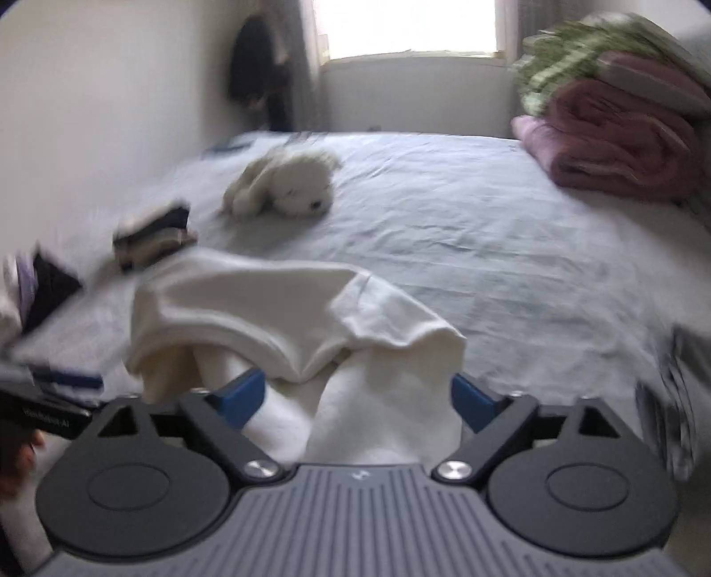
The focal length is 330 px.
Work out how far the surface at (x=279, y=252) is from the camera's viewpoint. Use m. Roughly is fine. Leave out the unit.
0.5

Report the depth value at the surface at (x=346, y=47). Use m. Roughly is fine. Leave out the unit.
2.1

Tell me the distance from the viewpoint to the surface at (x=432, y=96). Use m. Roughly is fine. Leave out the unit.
2.0

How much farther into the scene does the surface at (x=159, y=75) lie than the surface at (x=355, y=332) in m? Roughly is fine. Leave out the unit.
1.3

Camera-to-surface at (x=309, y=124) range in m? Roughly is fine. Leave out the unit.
2.3

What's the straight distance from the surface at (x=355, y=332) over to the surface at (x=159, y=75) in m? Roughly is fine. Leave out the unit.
2.3

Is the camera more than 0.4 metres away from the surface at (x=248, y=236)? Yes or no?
yes

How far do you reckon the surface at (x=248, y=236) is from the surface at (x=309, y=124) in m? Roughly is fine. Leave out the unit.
2.2

